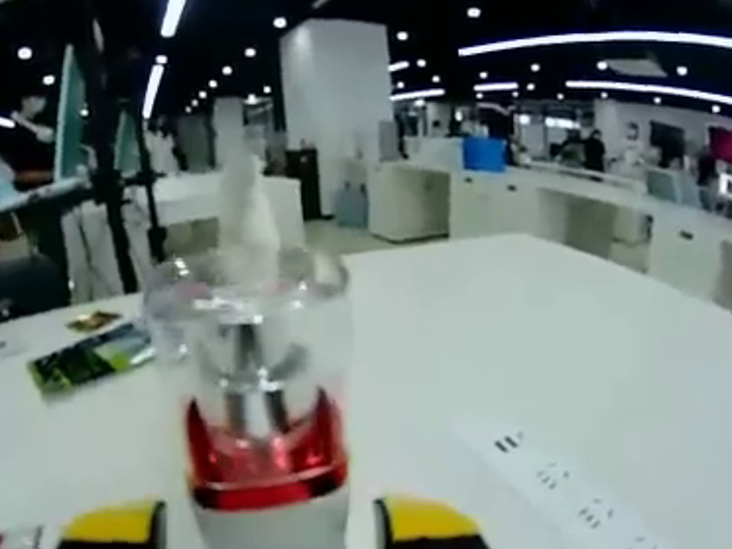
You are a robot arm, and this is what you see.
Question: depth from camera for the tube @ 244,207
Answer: 4.2 inches

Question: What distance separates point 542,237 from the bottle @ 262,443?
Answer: 102.5 inches

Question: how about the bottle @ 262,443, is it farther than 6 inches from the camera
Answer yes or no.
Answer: No

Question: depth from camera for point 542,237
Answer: 94.7 inches

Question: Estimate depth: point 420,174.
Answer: 146.2 inches

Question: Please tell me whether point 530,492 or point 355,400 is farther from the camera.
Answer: Point 355,400

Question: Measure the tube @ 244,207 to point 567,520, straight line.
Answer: 9.1 inches

